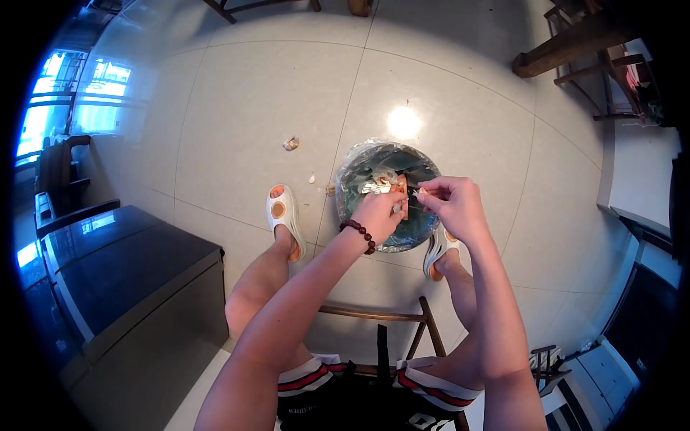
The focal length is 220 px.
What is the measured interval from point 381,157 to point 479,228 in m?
0.31

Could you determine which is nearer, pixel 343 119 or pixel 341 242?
pixel 341 242

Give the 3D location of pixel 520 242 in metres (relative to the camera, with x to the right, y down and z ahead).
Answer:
(0.738, 0.139, 0.746)

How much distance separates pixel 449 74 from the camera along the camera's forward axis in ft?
2.19

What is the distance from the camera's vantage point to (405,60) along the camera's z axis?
678mm

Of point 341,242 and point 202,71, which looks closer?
point 341,242

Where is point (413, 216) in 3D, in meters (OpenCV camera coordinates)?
(0.189, 0.017, 0.647)

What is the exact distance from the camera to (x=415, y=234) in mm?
561

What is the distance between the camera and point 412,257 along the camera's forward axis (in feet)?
2.70

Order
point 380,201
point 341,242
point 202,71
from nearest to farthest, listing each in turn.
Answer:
point 341,242 → point 380,201 → point 202,71

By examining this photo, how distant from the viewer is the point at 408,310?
2.920 feet

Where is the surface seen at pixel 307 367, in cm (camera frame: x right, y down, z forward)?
(-8.3, 30.2, 34.0)

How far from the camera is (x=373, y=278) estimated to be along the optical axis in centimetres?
85.5

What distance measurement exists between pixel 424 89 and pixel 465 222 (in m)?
0.64

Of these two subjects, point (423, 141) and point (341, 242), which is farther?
point (423, 141)

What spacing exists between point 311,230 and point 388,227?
517 mm

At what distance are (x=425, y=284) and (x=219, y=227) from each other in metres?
0.92

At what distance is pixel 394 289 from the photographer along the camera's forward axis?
0.86m

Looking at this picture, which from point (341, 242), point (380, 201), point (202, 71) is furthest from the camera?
point (202, 71)

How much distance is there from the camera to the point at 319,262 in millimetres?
301

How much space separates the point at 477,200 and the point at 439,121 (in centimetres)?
55.1

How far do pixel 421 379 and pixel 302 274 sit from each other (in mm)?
357

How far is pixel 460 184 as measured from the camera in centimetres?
29.6
